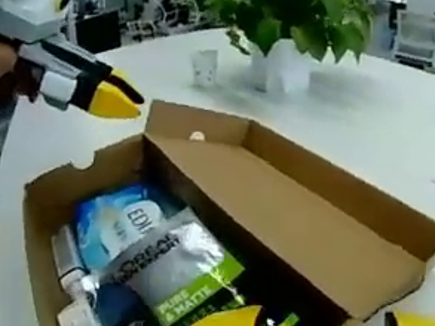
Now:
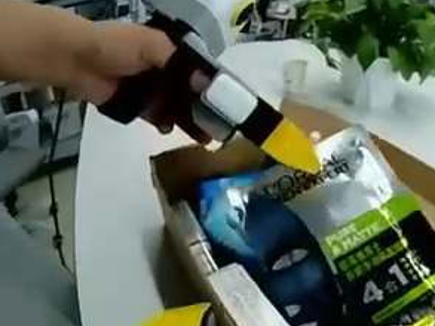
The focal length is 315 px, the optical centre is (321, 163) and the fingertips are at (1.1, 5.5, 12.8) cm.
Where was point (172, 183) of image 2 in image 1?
[53, 207]
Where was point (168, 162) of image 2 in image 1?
[42, 187]
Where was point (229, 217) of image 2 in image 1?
[101, 239]
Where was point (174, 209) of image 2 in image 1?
[52, 237]
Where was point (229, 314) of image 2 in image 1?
out of view
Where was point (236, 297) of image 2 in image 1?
out of view
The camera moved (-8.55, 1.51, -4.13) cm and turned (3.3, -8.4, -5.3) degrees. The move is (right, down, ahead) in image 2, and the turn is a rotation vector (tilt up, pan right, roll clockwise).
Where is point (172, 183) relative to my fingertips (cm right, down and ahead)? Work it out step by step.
Same point in image 1: (53, 207)
Lens distortion: too large to triangulate
Depth by eye ≈ 31.5 cm
Right of the camera ≈ -16.1 cm
Down from the camera ≈ 2.1 cm
Offset = (right, down, depth) - fingertips = (-16.1, 2.1, 31.5) - (1.1, 5.5, 12.8) = (-17.2, -3.4, 18.7) cm
Is that point where the fingertips would close? no
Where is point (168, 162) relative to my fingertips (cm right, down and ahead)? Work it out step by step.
Same point in image 1: (42, 187)
Lens distortion: too large to triangulate
Depth by eye ≈ 30.3 cm
Right of the camera ≈ -16.0 cm
Down from the camera ≈ -0.1 cm
Offset = (right, down, depth) - fingertips = (-16.0, -0.1, 30.3) - (1.1, 5.5, 12.8) = (-17.1, -5.6, 17.5) cm
Is that point where the fingertips would close? no
